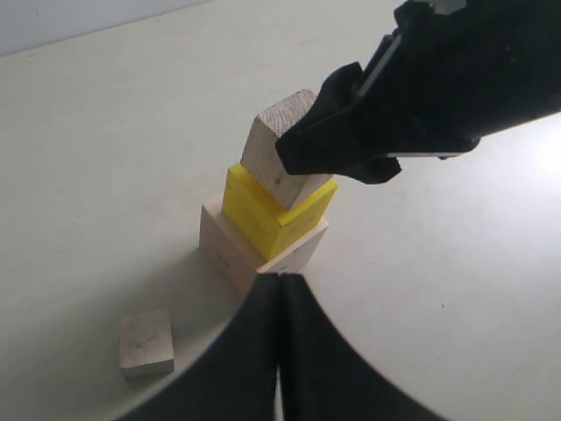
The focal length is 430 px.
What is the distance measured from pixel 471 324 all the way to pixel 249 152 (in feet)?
0.981

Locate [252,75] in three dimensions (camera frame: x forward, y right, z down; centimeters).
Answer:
(58.2, -3.5, -15.5)

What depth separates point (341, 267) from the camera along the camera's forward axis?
1.454 ft

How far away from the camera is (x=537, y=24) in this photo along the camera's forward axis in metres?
0.143

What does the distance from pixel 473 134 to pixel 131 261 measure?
1.079 ft

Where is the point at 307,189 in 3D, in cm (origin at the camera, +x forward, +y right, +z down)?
(27.9, 1.9, -0.1)

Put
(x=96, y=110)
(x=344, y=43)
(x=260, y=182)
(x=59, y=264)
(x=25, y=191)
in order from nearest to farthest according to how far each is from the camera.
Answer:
(x=260, y=182) < (x=59, y=264) < (x=25, y=191) < (x=96, y=110) < (x=344, y=43)

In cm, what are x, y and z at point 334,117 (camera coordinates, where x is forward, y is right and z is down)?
(20.5, 2.7, -3.5)

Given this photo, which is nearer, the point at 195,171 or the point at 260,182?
the point at 260,182

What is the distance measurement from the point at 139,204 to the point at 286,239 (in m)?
0.189

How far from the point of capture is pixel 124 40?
0.578 meters

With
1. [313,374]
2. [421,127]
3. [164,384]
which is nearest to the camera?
[313,374]

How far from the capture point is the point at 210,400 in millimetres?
62

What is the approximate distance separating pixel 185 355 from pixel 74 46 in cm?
41.4

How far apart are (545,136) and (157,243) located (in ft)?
1.781

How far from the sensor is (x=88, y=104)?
50.7cm

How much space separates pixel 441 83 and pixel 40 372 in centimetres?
35.9

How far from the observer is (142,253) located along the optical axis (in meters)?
0.416

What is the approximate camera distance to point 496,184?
21.44 inches

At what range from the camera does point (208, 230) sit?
381mm

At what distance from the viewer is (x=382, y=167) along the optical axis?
0.234 m

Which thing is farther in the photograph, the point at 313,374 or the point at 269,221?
the point at 269,221
